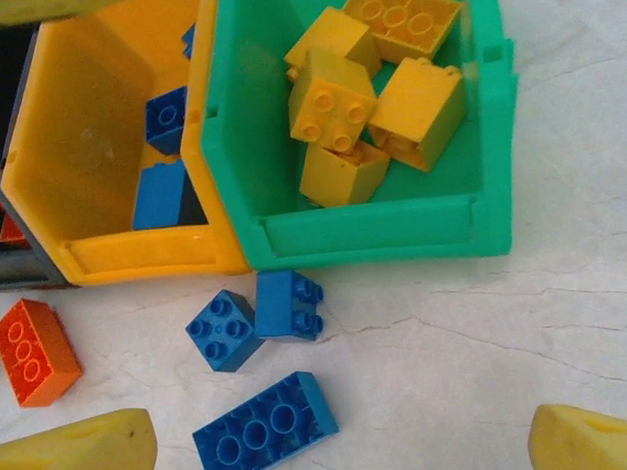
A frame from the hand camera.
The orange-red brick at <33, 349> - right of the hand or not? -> No
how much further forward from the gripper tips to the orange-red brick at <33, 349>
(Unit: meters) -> 0.150 m
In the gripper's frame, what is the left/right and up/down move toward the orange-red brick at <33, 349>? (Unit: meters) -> 0.190 m left / 0.093 m down
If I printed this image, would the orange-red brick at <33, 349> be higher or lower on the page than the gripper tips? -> Higher
